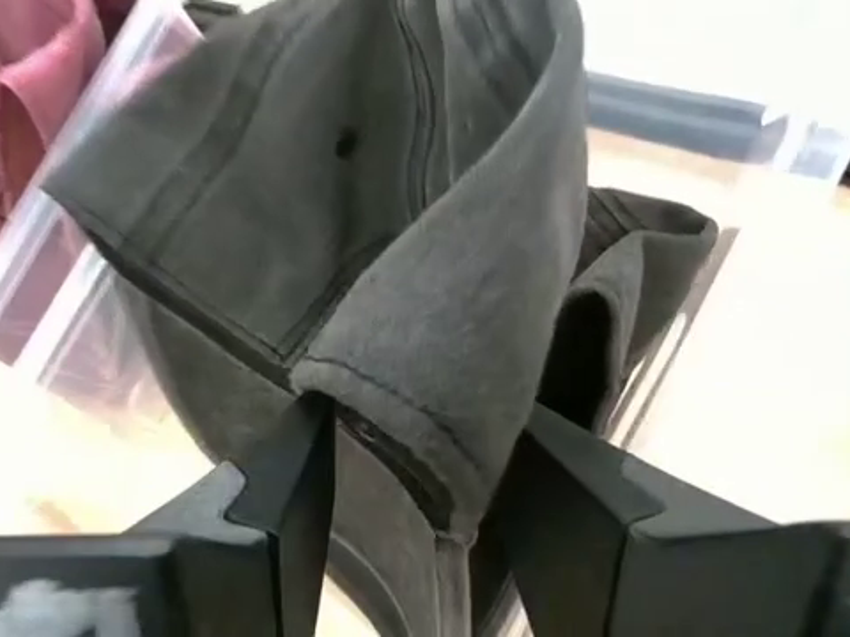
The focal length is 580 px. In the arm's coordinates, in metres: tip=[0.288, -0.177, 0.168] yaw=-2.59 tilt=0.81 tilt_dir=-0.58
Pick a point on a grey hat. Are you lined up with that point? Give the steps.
Grey hat: at (401, 416)
Where the gripper would land if it went straight down: (418, 413)
Offset right in the picture: about 0.005 m, ignoring height (the point only appears left of the landing spot because of the viewpoint)
Offset up in the picture: about -0.005 m
Picture right, in the arm's axes = (cos(yaw), sin(yaw)) = (cos(-2.59), sin(-2.59)) = (-0.852, -0.524)
Picture up, in the arm's axes = (-sin(yaw), cos(yaw)) = (0.524, -0.852)
Move = offset right * picture right + offset up * picture up = 0.005 * (-0.852, -0.524) + (-0.005) * (0.524, -0.852) = (-0.007, 0.002) m
Goal = tip + move = (0.288, -0.177) + (-0.007, 0.002) = (0.281, -0.175) m
Length of the move = sqrt((-0.007)^2 + 0.002^2) = 0.007 m
Lined up (within 0.02 m)? 0.007 < 0.02, so yes
